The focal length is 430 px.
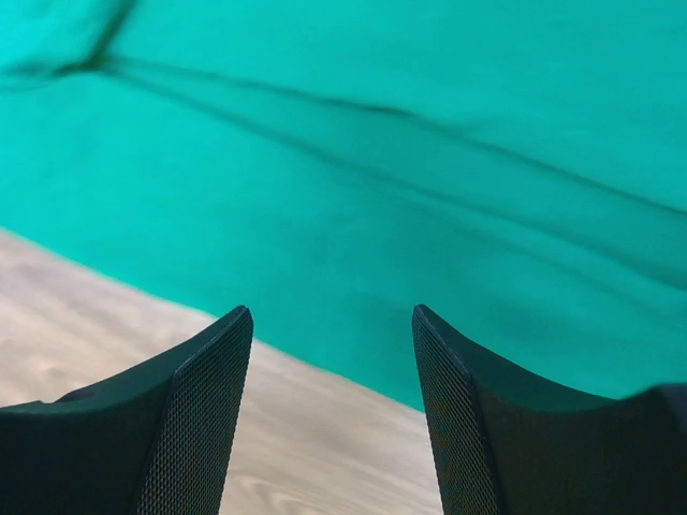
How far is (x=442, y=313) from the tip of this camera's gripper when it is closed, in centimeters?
9.0

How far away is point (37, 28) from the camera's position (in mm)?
252

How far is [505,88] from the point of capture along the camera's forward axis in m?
0.193

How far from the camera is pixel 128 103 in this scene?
24.7cm

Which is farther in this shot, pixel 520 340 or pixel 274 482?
pixel 274 482

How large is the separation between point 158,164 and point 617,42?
0.240 meters

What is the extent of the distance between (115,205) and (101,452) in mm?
236

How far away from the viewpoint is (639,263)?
19.1 centimetres

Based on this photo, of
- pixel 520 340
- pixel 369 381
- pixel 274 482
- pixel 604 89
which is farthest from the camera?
pixel 274 482

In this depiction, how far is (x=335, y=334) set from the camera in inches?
9.33

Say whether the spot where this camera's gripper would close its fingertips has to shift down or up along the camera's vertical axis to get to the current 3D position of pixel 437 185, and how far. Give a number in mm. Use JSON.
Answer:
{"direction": "up", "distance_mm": 57}

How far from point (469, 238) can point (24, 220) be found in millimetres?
288

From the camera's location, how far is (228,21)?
22.2cm

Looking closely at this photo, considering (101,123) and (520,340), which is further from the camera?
(101,123)

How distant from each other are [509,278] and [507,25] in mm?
117

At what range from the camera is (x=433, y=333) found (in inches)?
4.60

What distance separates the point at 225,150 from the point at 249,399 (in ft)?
0.491

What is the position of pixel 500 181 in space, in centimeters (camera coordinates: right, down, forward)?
(7.4, -3.8, 20.2)

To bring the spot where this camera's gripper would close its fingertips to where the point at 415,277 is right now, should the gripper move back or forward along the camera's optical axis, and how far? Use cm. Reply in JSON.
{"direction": "forward", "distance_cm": 7.1}

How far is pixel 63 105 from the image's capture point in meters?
0.258

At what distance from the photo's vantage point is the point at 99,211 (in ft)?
0.872

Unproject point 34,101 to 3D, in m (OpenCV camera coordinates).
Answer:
(-0.194, -0.100, 0.262)

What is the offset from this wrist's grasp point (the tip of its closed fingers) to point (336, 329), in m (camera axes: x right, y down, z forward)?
(0.000, 0.019, 0.087)

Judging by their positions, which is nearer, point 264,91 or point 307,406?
point 264,91

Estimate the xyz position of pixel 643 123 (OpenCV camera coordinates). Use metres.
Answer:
(0.129, -0.059, 0.181)

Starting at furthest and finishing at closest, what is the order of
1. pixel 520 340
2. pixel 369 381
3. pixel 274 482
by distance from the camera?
pixel 274 482
pixel 369 381
pixel 520 340

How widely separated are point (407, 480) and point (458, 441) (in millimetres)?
176
